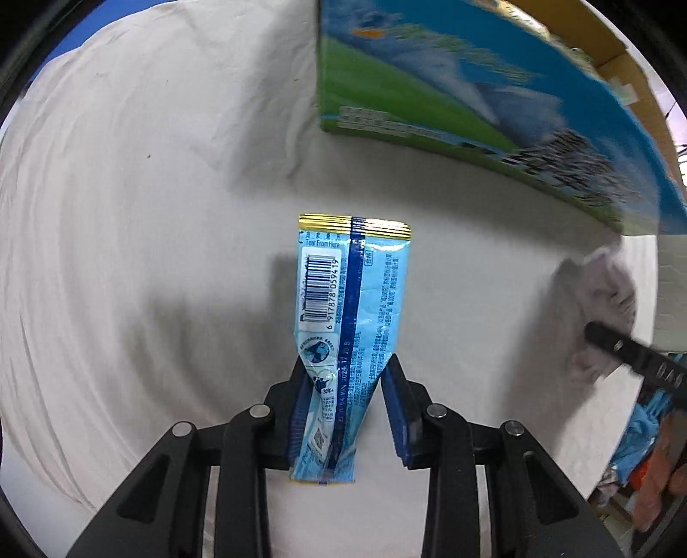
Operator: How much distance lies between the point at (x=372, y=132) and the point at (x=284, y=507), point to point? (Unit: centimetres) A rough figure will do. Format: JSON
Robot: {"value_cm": 23}
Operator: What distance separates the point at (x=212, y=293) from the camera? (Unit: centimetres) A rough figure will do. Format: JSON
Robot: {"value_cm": 12}
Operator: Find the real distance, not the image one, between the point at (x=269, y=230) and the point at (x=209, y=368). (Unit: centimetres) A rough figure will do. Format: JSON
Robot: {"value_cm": 8}
